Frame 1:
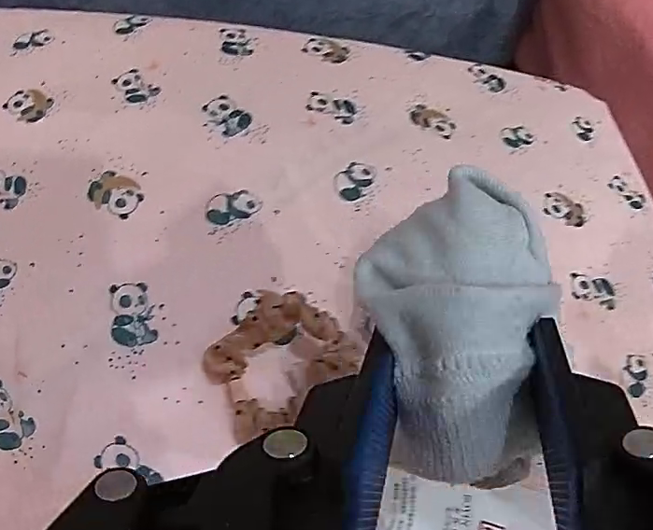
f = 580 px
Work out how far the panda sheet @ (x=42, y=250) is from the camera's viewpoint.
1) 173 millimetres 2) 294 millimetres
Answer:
2)
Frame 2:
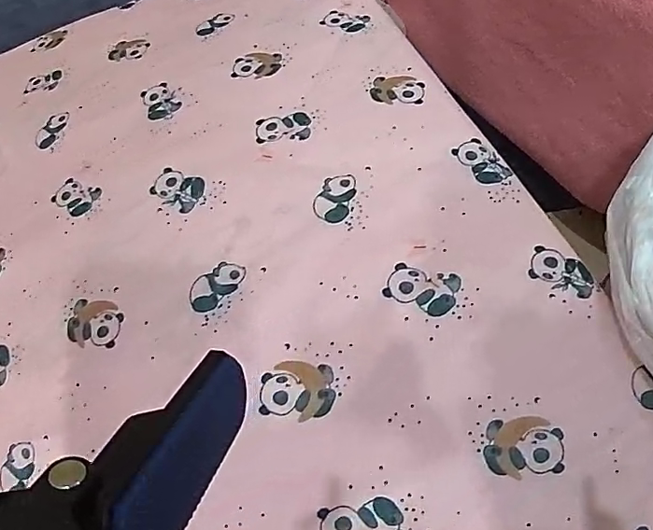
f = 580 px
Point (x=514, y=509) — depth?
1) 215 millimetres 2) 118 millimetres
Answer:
1)
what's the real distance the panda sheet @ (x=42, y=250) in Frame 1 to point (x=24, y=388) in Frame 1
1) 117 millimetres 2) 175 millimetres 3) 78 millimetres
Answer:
3)
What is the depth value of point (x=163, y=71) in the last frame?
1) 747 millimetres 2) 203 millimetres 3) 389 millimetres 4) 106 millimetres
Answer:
3)
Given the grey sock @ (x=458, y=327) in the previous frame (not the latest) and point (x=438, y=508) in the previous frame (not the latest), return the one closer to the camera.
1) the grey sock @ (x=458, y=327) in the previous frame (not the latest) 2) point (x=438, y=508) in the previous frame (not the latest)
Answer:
1)
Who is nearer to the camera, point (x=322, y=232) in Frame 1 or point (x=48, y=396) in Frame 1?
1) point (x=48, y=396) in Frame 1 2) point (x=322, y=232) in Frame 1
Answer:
1)
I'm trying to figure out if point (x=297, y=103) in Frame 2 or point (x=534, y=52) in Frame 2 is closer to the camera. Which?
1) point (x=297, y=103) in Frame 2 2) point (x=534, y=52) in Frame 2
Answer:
1)
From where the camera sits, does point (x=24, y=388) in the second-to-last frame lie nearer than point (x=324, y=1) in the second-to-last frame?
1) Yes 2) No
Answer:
1)
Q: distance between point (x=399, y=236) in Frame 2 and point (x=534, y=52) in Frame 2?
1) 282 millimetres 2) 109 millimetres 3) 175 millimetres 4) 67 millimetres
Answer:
1)
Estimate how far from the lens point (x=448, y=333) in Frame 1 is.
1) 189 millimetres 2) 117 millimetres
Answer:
2)
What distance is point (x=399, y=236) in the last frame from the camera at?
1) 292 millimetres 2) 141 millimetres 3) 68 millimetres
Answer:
1)
